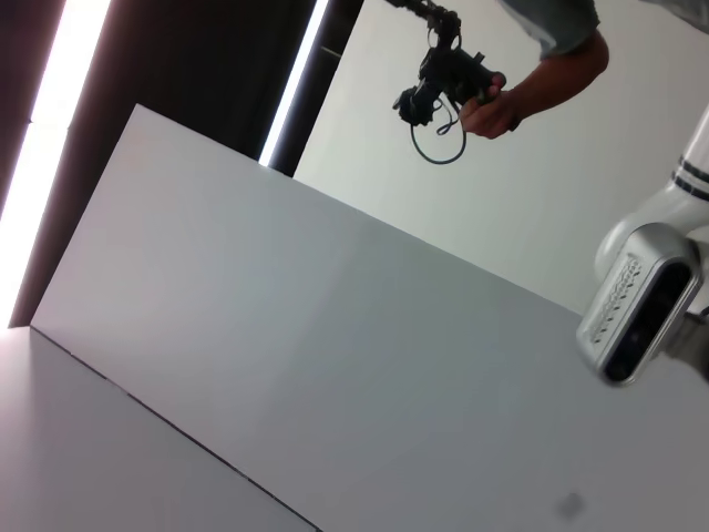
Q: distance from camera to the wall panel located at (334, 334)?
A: 0.87 metres
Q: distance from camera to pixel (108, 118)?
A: 2.84 metres
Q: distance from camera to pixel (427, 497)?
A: 0.81 metres
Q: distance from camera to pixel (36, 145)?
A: 2.25 metres
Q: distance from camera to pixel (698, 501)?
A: 0.72 metres
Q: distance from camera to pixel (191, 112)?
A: 3.09 metres
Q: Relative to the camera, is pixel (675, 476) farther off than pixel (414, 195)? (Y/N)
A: N
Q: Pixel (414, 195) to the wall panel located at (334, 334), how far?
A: 1.39 metres
